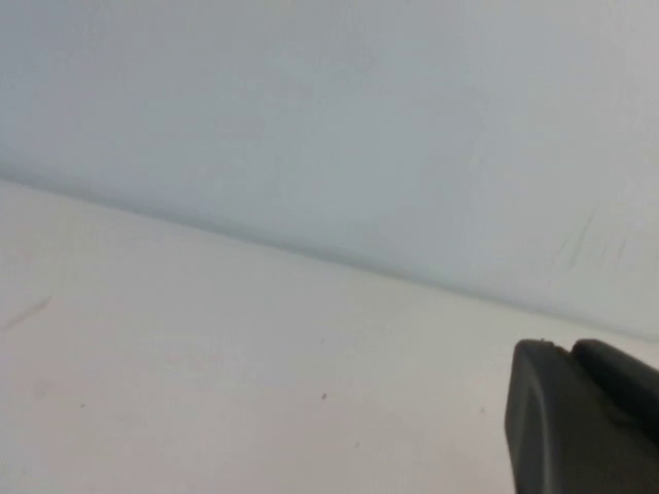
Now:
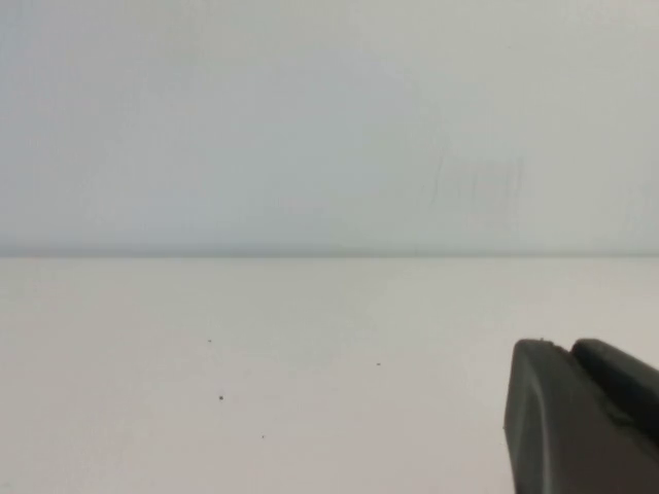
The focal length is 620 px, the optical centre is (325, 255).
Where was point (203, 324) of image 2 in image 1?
[325, 290]
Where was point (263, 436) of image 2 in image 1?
[365, 404]
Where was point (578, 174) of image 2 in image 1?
out of view
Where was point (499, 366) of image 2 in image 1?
hidden
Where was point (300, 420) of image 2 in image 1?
[403, 400]
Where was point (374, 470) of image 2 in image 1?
[470, 467]
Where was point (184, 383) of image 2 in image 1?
[300, 336]
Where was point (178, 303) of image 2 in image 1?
[305, 266]
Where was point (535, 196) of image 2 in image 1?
out of view
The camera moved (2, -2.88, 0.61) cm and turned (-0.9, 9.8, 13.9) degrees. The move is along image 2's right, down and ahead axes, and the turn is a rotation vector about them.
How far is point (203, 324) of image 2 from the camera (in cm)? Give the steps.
In image 1: (325, 290)
Lens distortion: small
With the camera's turn undone = (325, 290) rotated by (0.9, -9.8, -13.9) degrees = (226, 293)
Shift in y = 293 − 324 = -31 px
Pixels from centre = 293 − 255 = 38 px
Depth = (focal length × move down − pixels from centre × move ahead) / shift = (620 × (-2.88) − 38 × 0.61) / (-31) = (-1785.6 − 23.18) / (-31) = -1808.78 / (-31) = 58.3 cm
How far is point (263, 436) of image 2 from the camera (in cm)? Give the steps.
In image 1: (365, 404)
Lens distortion: small
With the camera's turn undone = (365, 404) rotated by (0.9, -9.8, -13.9) degrees = (293, 393)
Shift in y = 393 − 436 = -43 px
Pixels from centre = 393 − 255 = 138 px
Depth = (focal length × move down − pixels from centre × move ahead) / shift = (620 × (-2.88) − 138 × 0.61) / (-43) = (-1785.6 − 84.18) / (-43) = -1869.78 / (-43) = 43.5 cm
